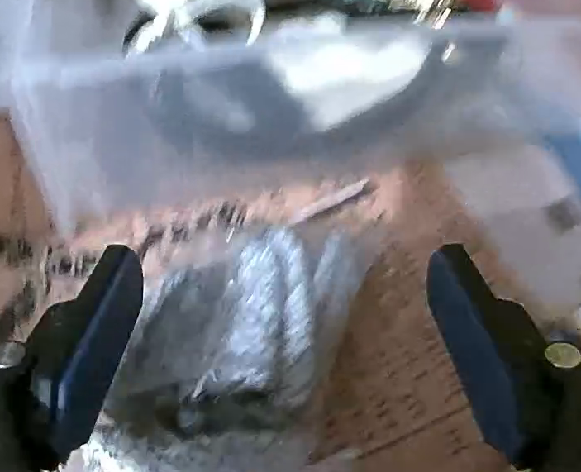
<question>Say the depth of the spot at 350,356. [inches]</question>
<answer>~6.2 inches.</answer>
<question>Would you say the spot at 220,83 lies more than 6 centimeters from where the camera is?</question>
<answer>Yes.</answer>
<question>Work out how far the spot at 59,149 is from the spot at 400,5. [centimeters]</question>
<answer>~15.3 centimeters.</answer>
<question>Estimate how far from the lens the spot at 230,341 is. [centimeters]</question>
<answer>~14.7 centimeters.</answer>
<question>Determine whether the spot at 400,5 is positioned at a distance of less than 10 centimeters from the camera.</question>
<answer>No.</answer>
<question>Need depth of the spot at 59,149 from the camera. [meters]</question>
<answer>~0.133 meters.</answer>
